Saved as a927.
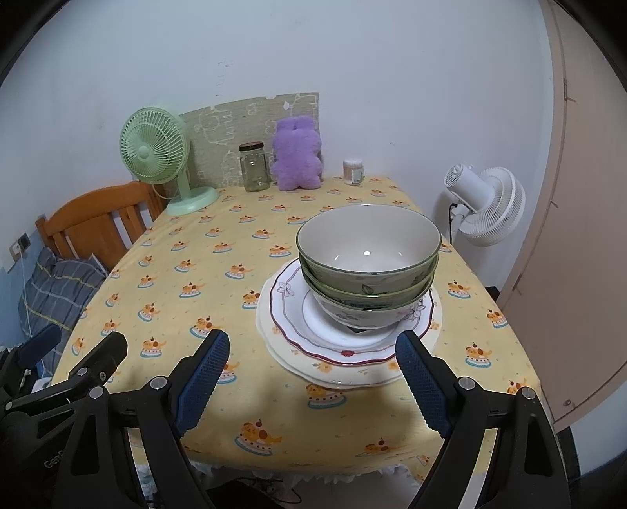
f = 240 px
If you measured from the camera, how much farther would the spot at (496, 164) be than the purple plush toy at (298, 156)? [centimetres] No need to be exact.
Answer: 9 cm
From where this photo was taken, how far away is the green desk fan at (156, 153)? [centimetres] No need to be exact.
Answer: 44 cm
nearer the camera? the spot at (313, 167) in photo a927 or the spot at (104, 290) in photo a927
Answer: The spot at (104, 290) in photo a927
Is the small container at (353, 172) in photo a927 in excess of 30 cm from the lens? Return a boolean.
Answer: True
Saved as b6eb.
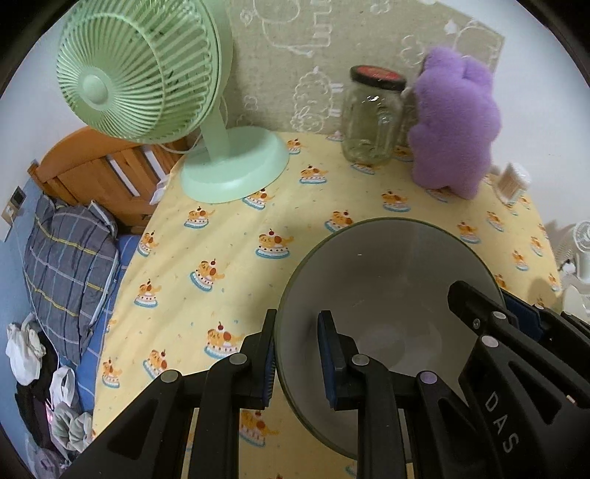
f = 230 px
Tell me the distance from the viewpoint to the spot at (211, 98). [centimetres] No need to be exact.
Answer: 14 cm
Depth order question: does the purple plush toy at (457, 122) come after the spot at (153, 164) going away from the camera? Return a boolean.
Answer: False
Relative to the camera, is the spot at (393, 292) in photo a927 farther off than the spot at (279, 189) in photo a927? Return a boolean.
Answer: False
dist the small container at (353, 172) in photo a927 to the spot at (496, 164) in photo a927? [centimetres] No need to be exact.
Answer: 64 cm
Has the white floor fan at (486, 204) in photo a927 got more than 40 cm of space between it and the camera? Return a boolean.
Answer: True
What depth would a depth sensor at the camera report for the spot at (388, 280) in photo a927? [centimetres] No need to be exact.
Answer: 16 cm
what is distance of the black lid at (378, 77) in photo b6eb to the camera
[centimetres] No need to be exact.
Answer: 19 cm
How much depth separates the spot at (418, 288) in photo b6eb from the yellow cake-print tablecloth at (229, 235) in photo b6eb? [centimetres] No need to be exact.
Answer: 11 cm
